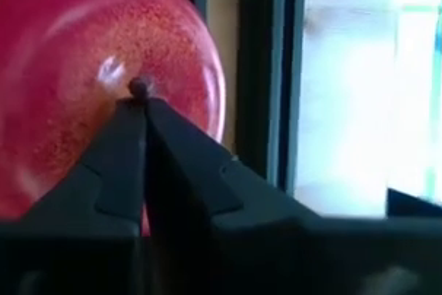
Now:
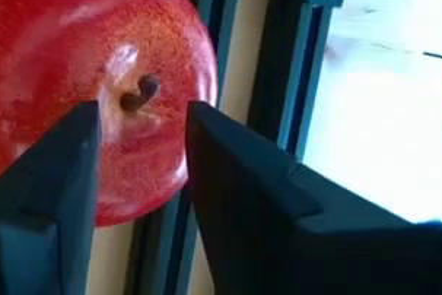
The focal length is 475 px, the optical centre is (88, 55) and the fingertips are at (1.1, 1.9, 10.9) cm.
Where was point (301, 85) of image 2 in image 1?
[285, 62]
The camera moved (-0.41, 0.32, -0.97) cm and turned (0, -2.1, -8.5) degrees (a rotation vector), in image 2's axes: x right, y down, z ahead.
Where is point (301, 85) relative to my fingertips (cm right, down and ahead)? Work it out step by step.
Match in image 1: (285, 62)
Lens distortion: small
With the camera's turn undone = (285, 62) rotated by (0, 2.1, 8.5) degrees = (302, 93)
Disparity in y = 93 − 85 = 8 px, too small to triangulate
Depth ≈ 21.2 cm
Right of the camera = (x − centre x) × depth / focal length = (301 − 88) × 21.2 / 475 = 9.5 cm
Down from the camera = (y − centre y) × depth / focal length = (85 − 55) × 21.2 / 475 = 1.3 cm
From the fingertips = (right, down, depth) − fingertips = (9.5, 1.3, 21.2) − (1.1, 1.9, 10.9) = (8.4, -0.6, 10.3) cm
Would closing now pinch that exact spot? no
